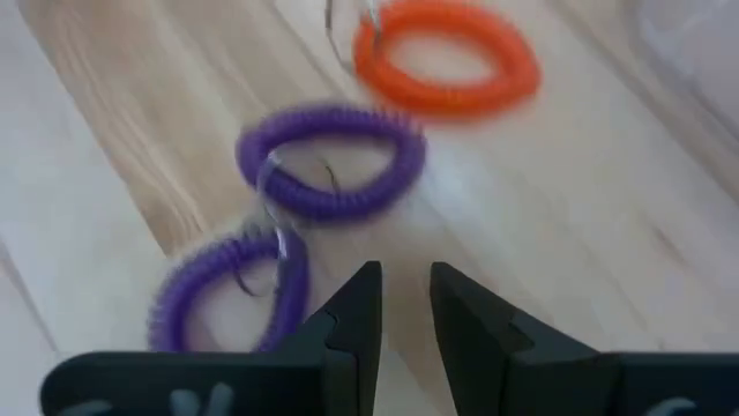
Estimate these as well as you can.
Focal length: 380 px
Q1. How far is the purple spring keychain displaced vertically from the end effector's aim, in the end effector frame, in inches?
A1. up: 1.6

Q2. Does reaching the purple spring keychain mean moving the hand left or right?
A2. left

Q3. how far till the fingertips are even with the purple spring keychain
Give it in inches.
A3. 1.1

